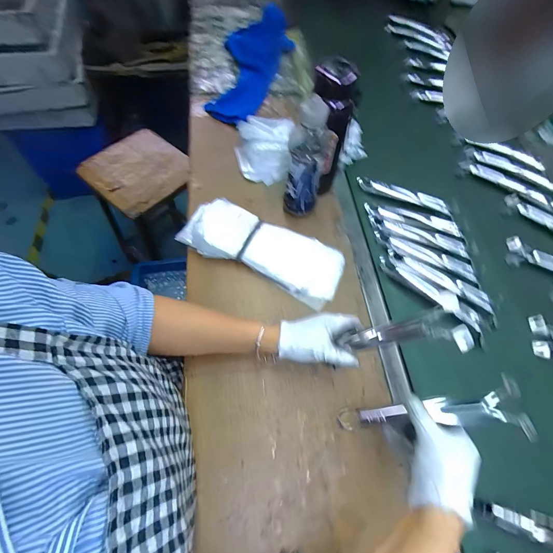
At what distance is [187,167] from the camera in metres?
0.958

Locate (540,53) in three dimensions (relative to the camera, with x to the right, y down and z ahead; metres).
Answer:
(0.871, -0.736, 0.981)

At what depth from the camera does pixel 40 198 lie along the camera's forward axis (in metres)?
1.450

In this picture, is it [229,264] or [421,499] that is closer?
[421,499]

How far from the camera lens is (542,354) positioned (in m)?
0.500

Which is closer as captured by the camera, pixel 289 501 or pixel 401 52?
pixel 289 501

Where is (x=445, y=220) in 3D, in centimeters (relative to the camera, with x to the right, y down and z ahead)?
(33.7, -11.1, 59.2)

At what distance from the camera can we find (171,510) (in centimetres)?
23.6

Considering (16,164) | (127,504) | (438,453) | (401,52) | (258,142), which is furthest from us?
(16,164)

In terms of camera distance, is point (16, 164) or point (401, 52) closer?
point (401, 52)

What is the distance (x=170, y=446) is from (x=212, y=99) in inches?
31.39

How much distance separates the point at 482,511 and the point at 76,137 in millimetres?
1657

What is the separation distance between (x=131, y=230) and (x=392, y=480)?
47.80 inches

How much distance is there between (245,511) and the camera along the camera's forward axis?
0.383 meters

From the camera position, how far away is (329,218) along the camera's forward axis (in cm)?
62.4

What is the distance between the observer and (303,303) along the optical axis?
53.8 cm

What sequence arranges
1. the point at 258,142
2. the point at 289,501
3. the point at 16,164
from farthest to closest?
1. the point at 16,164
2. the point at 258,142
3. the point at 289,501

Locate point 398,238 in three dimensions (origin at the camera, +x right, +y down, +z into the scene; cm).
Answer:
(23.6, -7.4, 57.7)

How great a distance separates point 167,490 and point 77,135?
1.458 meters

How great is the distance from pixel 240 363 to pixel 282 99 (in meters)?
0.708

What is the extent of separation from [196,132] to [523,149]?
0.835 meters

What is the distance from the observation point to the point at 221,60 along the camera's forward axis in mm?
864

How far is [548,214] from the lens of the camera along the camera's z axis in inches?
25.16
